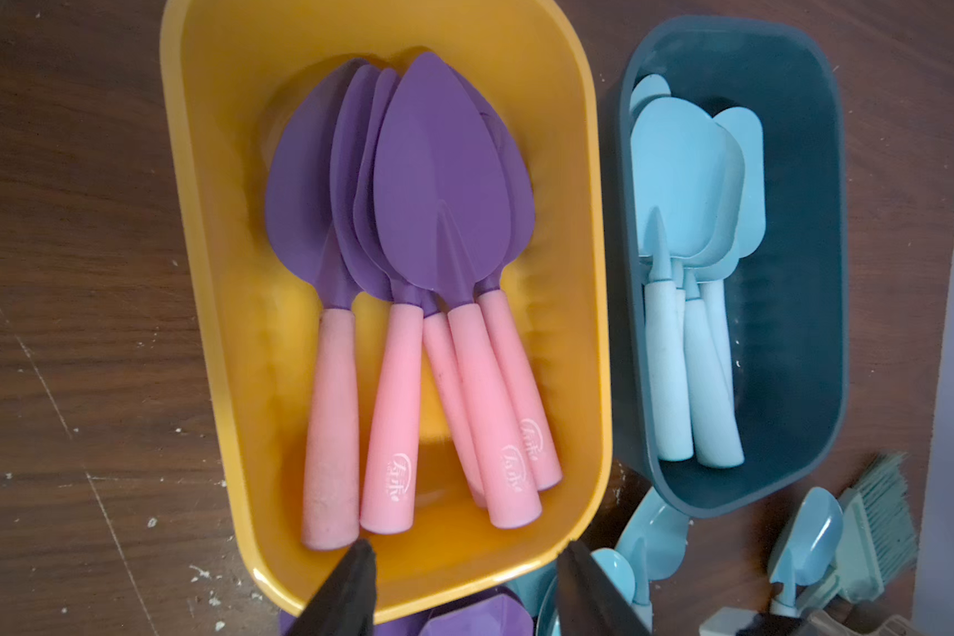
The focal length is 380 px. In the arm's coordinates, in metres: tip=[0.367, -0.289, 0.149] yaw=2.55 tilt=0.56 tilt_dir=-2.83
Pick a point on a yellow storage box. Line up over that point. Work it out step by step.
Yellow storage box: at (183, 145)
Going straight down, the gripper lands at: (395, 431)
Gap right in the image ≈ -0.073 m
Gap up in the image ≈ 0.105 m
Image right, in the arm's axes = (cos(yaw), sin(yaw)) = (cos(2.55), sin(2.55)) = (-0.830, 0.558)
Image up, in the arm's axes = (-sin(yaw), cos(yaw)) = (-0.558, -0.830)
Move = gap right × image right + gap up × image up = -0.073 × (-0.830, 0.558) + 0.105 × (-0.558, -0.830) = (0.002, -0.128) m
New position = tip + move = (0.367, -0.289) + (0.002, -0.128) = (0.369, -0.417) m
Length of the move = √(0.002² + (-0.128)²) = 0.128 m
Lined up already (within 0.02 m)? 0.128 ≥ 0.02, so no
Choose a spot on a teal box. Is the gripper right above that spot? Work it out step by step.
Teal box: at (836, 261)
Going straight down, the gripper lands at: (395, 431)
Gap right in the image ≈ 0.296 m
Gap up in the image ≈ 0.082 m
Image right, in the arm's axes = (cos(yaw), sin(yaw)) = (cos(2.55), sin(2.55)) = (-0.830, 0.558)
Image up, in the arm's axes = (-sin(yaw), cos(yaw)) = (-0.558, -0.830)
Move = gap right × image right + gap up × image up = 0.296 × (-0.830, 0.558) + 0.082 × (-0.558, -0.830) = (-0.291, 0.097) m
New position = tip + move = (0.367, -0.289) + (-0.291, 0.097) = (0.076, -0.192) m
Length of the move = √((-0.291)² + 0.097²) = 0.307 m
Lined up (within 0.02 m)? 0.307 ≥ 0.02, so no
